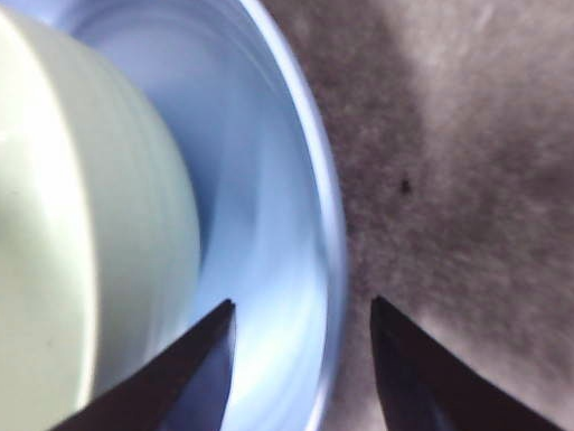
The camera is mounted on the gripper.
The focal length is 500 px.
For the log: distance between the spot at (225, 369) and the spot at (447, 230)?
A) 6.1 cm
B) 12.5 cm
C) 25.9 cm
A) 6.1 cm
For the log: distance between the bowl at (36, 231) and the spot at (276, 328)?
A) 46.1 cm
B) 10.1 cm
C) 21.6 cm
D) 4.8 cm
B) 10.1 cm
For the log: distance between the spot at (507, 402) and the spot at (543, 422) (cm)?
0.6 cm
For the log: distance between the spot at (301, 101) and the spot at (118, 46)?
A) 18.2 cm
B) 9.6 cm
C) 34.5 cm
D) 5.1 cm
B) 9.6 cm
The spot at (543, 422) and the bowl at (36, 231): which one is nearer to the camera?
A) the bowl at (36, 231)
B) the spot at (543, 422)
B) the spot at (543, 422)
please estimate depth for the spot at (447, 230)
A) 7.8 cm
B) 12.1 cm
B) 12.1 cm
With the spot at (225, 369) as zero, what's the depth of the spot at (276, 328)?
A) 4.2 cm
B) 2.3 cm
A) 4.2 cm
How far back from the lens is the spot at (507, 402)?
A) 5.4 cm
B) 11.1 cm
C) 7.7 cm
C) 7.7 cm
